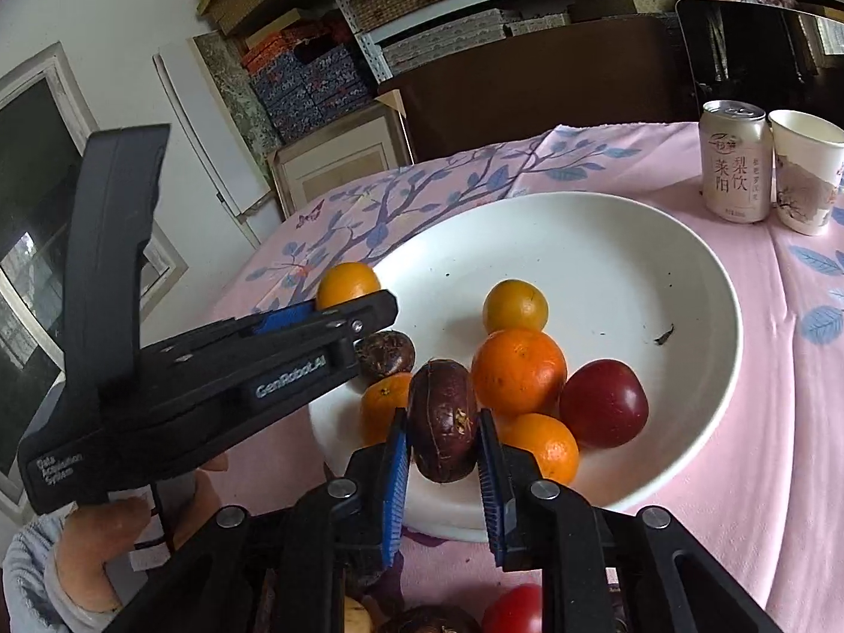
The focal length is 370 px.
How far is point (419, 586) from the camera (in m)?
0.142
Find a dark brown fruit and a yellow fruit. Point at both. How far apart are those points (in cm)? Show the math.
Dark brown fruit: pixel (442, 419), depth ≈ 10.6 cm
Yellow fruit: pixel (514, 306), depth ≈ 19.7 cm
Difference across the image ≈ 5.4 cm
Depth difference = 19.7 - 10.6 = 9.1 cm
Total distance = √(difference across the image² + depth difference²) = √(5.4² + 9.1²) = 10.6 cm
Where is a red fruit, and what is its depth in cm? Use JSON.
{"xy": [514, 620], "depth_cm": 10.1}
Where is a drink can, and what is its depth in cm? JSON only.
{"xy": [733, 161], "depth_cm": 18.6}
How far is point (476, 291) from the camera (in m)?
0.270
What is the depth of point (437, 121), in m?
1.018
